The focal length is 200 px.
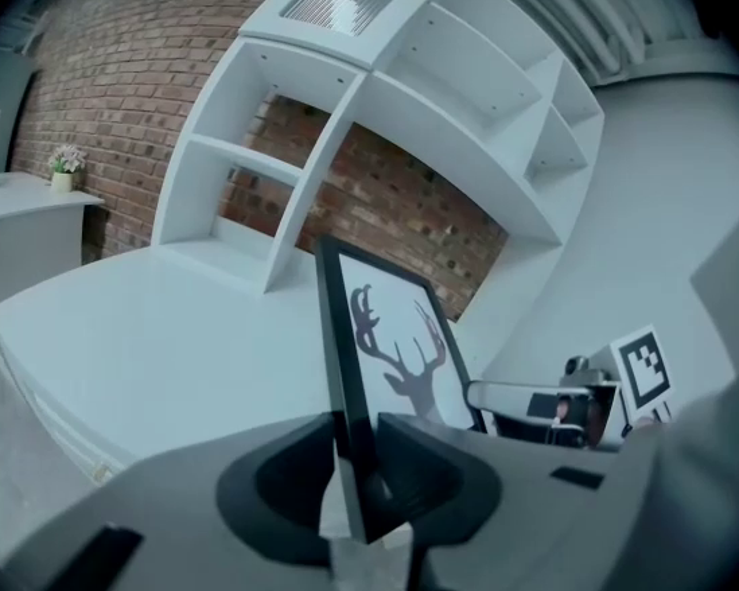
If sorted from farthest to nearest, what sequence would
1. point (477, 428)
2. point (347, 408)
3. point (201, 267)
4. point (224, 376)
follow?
point (201, 267), point (224, 376), point (477, 428), point (347, 408)

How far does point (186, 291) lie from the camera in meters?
0.27

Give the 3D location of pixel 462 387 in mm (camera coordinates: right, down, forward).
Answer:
(82, 78, 159)

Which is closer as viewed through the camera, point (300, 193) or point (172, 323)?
point (172, 323)

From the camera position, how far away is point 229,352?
21.7 cm

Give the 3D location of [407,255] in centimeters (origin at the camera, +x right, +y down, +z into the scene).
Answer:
(14.3, -15.4, 76.6)

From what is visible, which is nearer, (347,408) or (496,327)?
(347,408)

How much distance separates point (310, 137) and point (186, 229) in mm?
467

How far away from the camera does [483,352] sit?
647 mm

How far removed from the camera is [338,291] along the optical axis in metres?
0.13

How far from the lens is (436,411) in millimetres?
127

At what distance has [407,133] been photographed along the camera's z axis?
474 mm

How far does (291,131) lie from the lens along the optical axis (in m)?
0.54

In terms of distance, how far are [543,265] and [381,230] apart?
0.56 m

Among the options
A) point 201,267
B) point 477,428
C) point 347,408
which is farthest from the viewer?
point 201,267

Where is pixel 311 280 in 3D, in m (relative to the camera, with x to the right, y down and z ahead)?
(-0.185, -0.049, 0.635)

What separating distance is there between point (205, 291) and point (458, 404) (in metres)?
0.41

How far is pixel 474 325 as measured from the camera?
73.3 cm

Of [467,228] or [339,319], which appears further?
[467,228]

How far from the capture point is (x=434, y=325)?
169 millimetres

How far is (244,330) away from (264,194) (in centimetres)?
53.2

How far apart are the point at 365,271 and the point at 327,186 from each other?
1.975 ft

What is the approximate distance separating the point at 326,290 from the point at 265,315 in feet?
0.86
